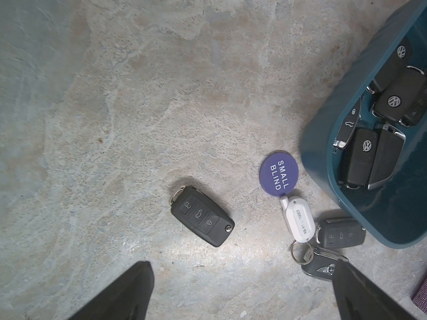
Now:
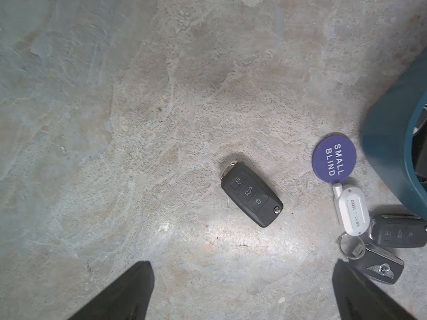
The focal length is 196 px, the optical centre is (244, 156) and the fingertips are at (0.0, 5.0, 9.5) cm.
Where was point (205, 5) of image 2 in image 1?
[142, 38]
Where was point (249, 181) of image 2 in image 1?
[199, 204]
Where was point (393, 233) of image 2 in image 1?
[336, 236]
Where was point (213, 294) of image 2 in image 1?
out of view
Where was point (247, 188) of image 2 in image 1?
[197, 211]
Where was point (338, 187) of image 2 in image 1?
[284, 200]
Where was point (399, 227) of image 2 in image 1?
[340, 229]
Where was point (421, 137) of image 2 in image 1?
[350, 150]
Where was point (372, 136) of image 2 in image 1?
[308, 152]
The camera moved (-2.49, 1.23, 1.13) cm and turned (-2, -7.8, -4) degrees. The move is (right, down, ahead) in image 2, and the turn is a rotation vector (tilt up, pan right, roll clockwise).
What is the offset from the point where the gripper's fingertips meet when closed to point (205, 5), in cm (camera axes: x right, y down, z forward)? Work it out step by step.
Match in image 1: (142, 38)
Lens distortion: small
With the camera's turn undone = (142, 38) rotated by (2, 7.8, 4) degrees = (180, 30)
Parallax in x = 180 - 205 = -25 px
Pixels from centre = 180 - 244 = -64 px
Depth = (focal length · move right - pixels from centre · move ahead) / parallax = (196 · (-2.49) - (-64) · 1.13) / (-25) = (-488.04 - (-72.32)) / (-25) = -415.72 / (-25) = 16.6 cm
Right of the camera ≈ -3.2 cm
Down from the camera ≈ -12.0 cm
From the fingertips = (right, down, depth) - fingertips = (-3.2, -12.0, 16.6) - (0.0, 5.0, 9.5) = (-3.2, -17.0, 7.1) cm
Is that point where the fingertips would close? no
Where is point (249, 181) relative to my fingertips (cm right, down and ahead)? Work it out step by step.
Match in image 1: (199, 204)
Lens distortion: small
With the camera's turn undone = (199, 204) rotated by (2, 7.8, 4) degrees = (224, 194)
Parallax in x = 224 - 249 = -25 px
Pixels from centre = 224 - 244 = -20 px
Depth = (focal length · move right - pixels from centre · move ahead) / parallax = (196 · (-2.49) - (-20) · 1.13) / (-25) = (-488.04 - (-22.6)) / (-25) = -465.44 / (-25) = 18.6 cm
Right of the camera ≈ 0.6 cm
Down from the camera ≈ 2.2 cm
From the fingertips = (right, down, depth) - fingertips = (0.6, 2.2, 18.6) - (0.0, 5.0, 9.5) = (0.6, -2.8, 9.1) cm
Is that point where the fingertips would close? no
